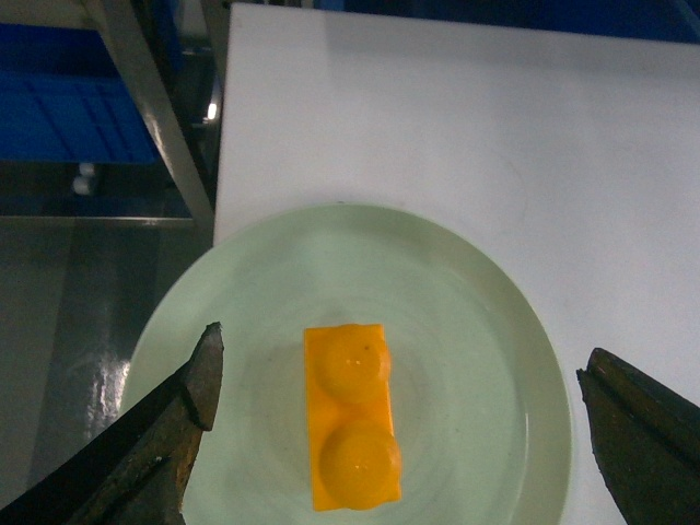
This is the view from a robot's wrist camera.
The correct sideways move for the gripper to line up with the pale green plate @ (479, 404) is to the right.
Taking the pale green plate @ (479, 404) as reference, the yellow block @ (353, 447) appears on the left side in the photo.
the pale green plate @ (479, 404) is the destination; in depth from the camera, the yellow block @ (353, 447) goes farther
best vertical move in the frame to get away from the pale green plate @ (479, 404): up
